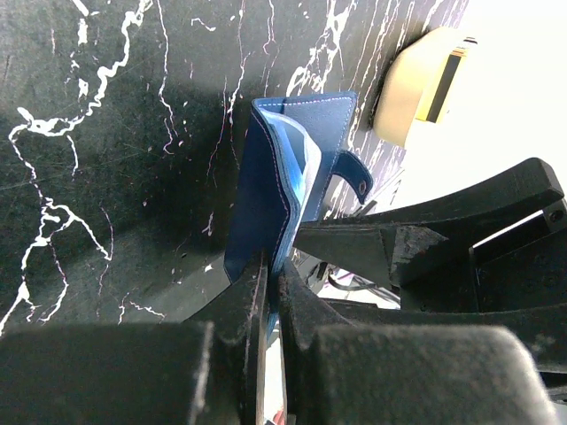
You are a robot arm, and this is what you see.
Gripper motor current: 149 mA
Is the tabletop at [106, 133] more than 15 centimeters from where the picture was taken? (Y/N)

N

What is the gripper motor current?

The gripper motor current is 149 mA.

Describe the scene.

A black gripper is at a dark blue, stitched, folded item with a lighter blue insert, over a black surface with white marble-like veins. A tan item with a yellow and black part lies near the upper right, and there is a bright white area beyond the surface.

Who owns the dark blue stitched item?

Can't tell from the photo.

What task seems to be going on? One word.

Grasping

